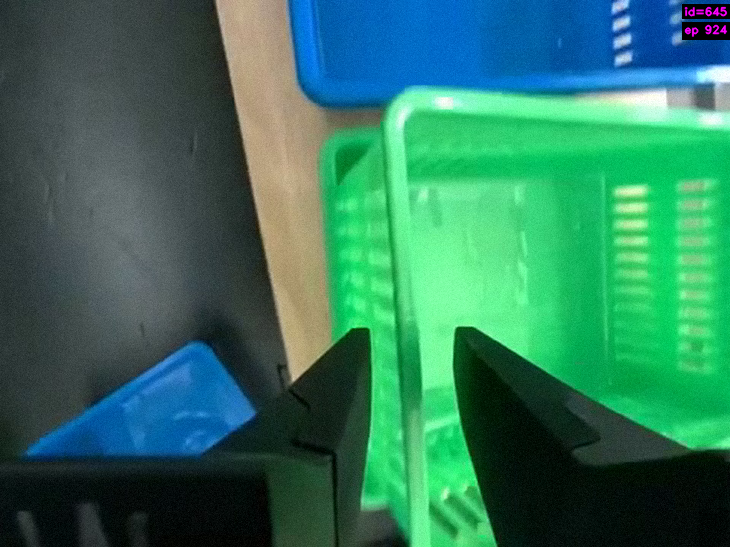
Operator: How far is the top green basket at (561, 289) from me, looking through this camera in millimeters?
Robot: 214 mm
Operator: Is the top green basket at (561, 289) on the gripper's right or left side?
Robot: right
